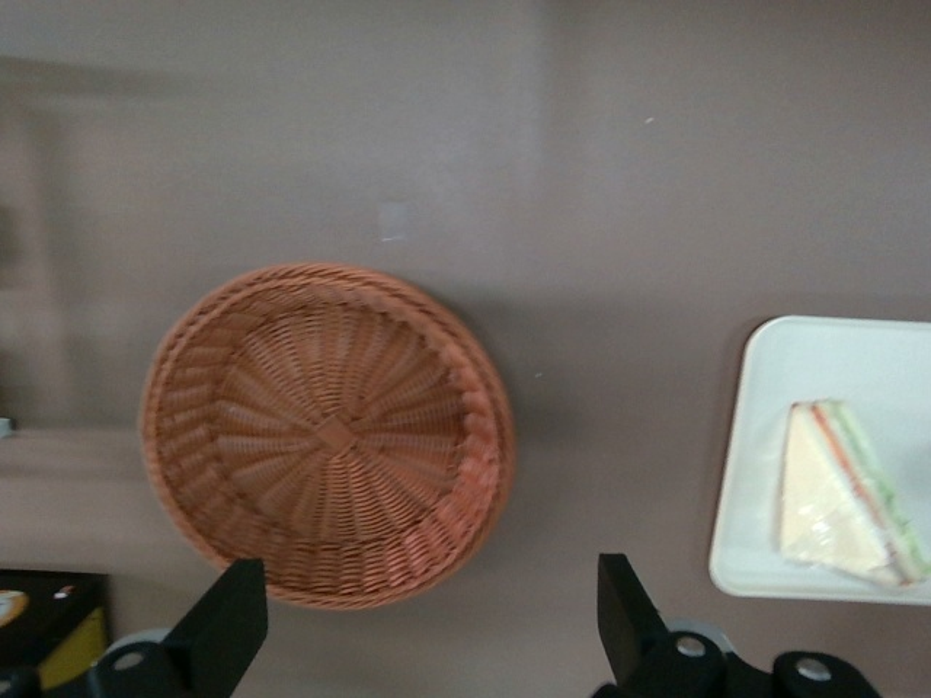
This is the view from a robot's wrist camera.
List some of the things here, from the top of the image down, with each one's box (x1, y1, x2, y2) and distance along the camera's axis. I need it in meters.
round wicker basket: [141, 265, 515, 609]; 0.495 m
white rectangular tray: [710, 316, 931, 605]; 0.487 m
black and yellow box: [0, 570, 111, 689]; 0.479 m

